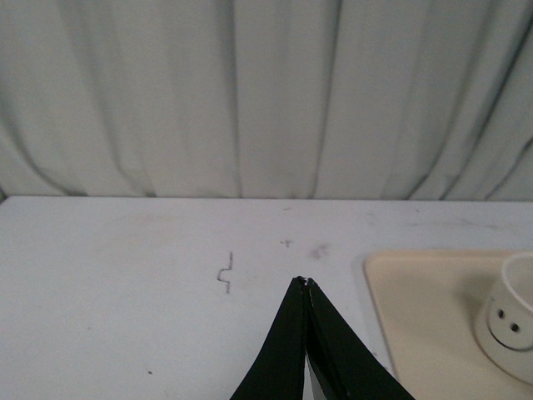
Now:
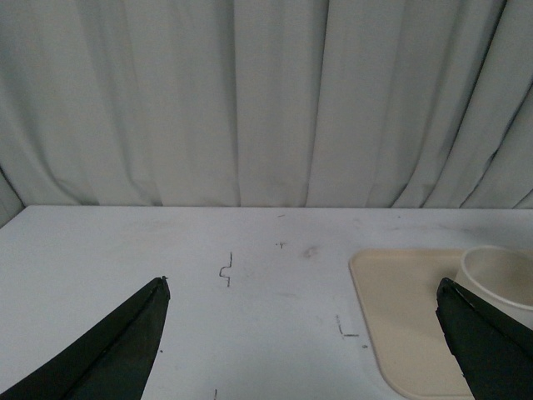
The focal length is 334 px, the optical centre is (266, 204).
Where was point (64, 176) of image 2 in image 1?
[46, 164]
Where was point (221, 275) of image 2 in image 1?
[219, 279]
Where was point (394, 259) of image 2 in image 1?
[414, 261]
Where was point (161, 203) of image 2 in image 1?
[155, 194]
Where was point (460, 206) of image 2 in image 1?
[487, 198]
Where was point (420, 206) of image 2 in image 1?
[442, 198]
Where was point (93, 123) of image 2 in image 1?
[74, 105]
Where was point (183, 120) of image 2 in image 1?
[176, 102]
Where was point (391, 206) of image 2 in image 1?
[409, 197]
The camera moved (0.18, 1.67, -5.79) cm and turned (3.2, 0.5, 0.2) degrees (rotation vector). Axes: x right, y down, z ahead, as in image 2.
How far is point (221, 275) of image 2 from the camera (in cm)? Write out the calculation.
Match in image 1: (219, 279)
Lens distortion: small
Without the rotation = (219, 279) rotated by (-3.2, -0.5, -0.2) degrees = (216, 299)
Disparity in y = 299 - 275 = 24 px
Pixels from centre = 299 - 204 = 95 px
Depth = (focal length * move down - pixels from centre * move ahead) / disparity = (334 * 1.67 - 95 * (-5.79)) / 24 = (557.78 - (-550.05)) / 24 = 1107.83 / 24 = 46.2 cm
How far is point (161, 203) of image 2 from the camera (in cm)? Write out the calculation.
Match in image 1: (155, 194)
Lens distortion: small
Without the rotation = (155, 194) rotated by (-3.2, -0.5, -0.2) degrees = (152, 213)
Disparity in y = 213 - 203 = 10 px
Pixels from centre = 213 - 204 = 9 px
Depth = (focal length * move down - pixels from centre * move ahead) / disparity = (334 * 1.67 - 9 * (-5.79)) / 10 = (557.78 - (-52.11)) / 10 = 609.89 / 10 = 61.0 cm
